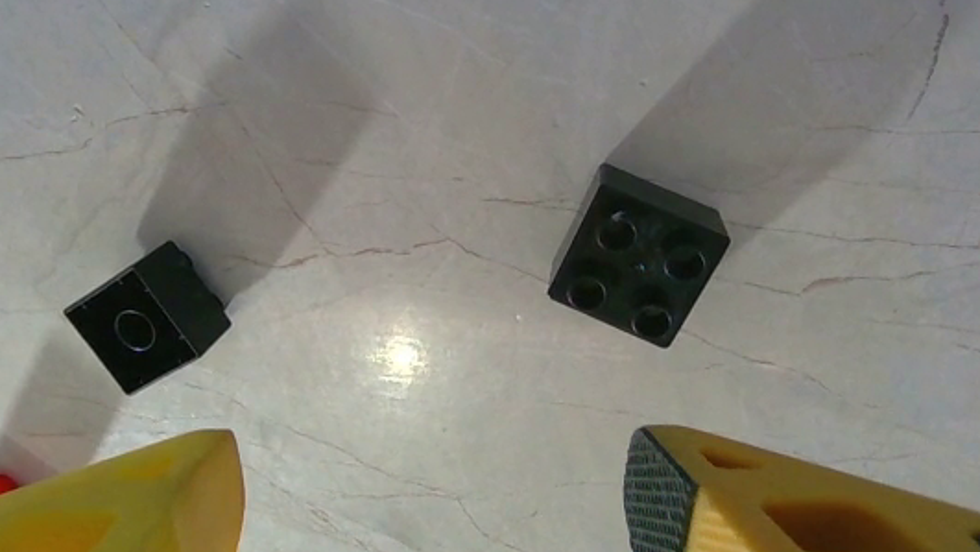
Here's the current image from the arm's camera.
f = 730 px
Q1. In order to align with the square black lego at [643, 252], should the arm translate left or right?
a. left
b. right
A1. b

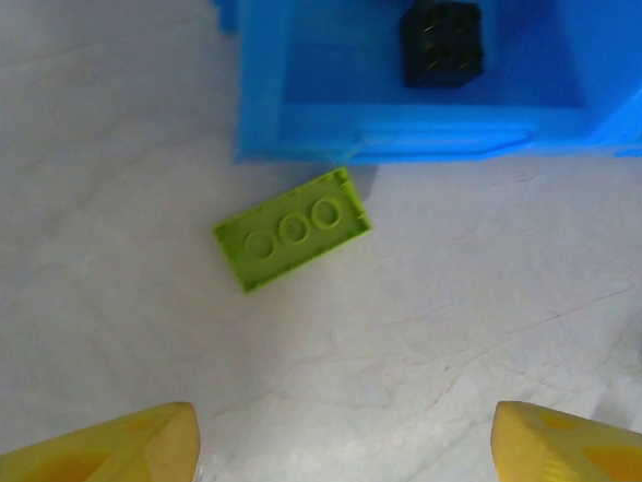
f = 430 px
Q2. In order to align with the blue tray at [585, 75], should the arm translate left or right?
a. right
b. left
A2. a

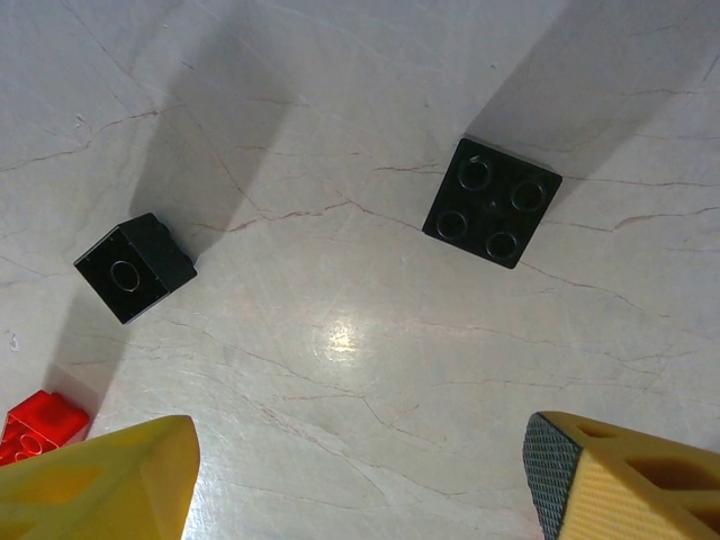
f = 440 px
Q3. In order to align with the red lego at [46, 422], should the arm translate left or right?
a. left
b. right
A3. a

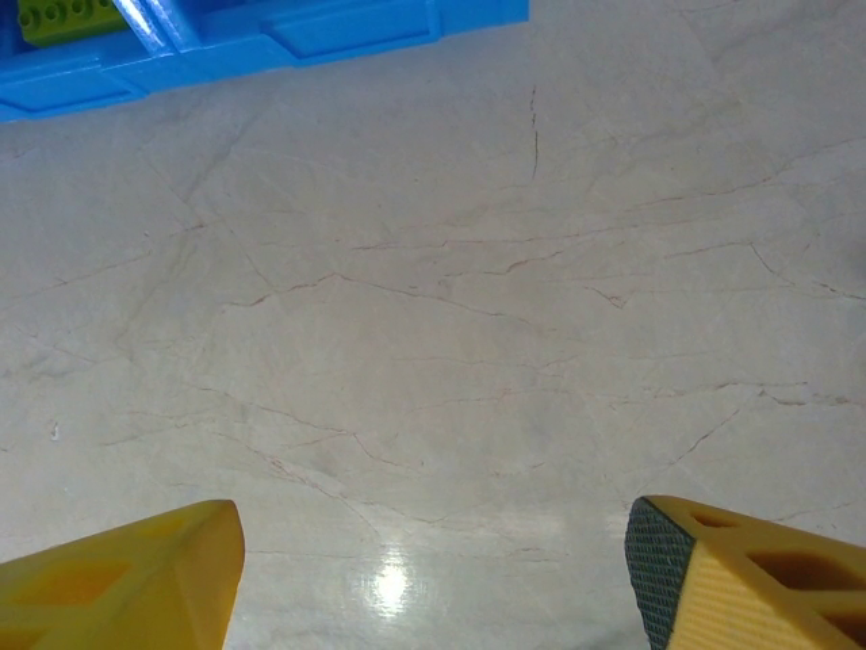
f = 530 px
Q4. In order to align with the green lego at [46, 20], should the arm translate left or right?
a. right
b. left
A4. b

